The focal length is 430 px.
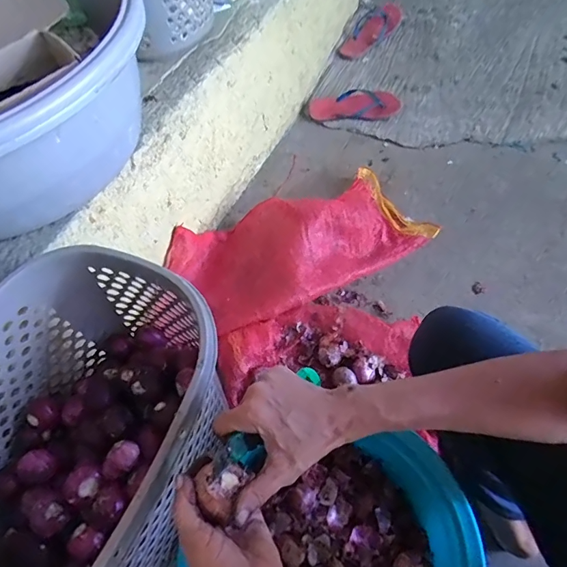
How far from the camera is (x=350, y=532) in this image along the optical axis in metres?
0.635

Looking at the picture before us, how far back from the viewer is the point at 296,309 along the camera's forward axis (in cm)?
91.3

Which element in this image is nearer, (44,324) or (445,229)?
(44,324)

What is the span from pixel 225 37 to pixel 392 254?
0.627 m

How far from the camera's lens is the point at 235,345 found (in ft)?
2.866

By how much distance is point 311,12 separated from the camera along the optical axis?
1222mm

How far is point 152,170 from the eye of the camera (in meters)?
0.809

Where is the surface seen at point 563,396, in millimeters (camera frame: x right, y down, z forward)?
(224, 90, 340)

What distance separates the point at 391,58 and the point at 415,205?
0.636 metres

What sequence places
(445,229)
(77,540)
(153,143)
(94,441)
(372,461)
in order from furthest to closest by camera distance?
(445,229) → (153,143) → (372,461) → (94,441) → (77,540)

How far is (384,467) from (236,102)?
0.833 meters

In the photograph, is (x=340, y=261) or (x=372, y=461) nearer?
(x=372, y=461)

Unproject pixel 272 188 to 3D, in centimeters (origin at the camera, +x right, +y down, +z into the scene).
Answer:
(-2.9, -26.5, 118.5)

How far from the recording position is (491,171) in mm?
1149

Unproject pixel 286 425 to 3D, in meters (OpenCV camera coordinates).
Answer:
(0.003, 0.125, 0.375)

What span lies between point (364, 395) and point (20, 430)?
54.8 cm

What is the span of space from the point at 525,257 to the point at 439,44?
0.858 meters

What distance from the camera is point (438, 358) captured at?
19.14 inches

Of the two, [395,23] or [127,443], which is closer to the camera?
[127,443]

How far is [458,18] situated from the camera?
4.692 ft

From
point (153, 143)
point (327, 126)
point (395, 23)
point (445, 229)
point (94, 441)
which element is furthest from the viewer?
point (395, 23)

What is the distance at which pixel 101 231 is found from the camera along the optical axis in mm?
737

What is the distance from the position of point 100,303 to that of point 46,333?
0.086 meters
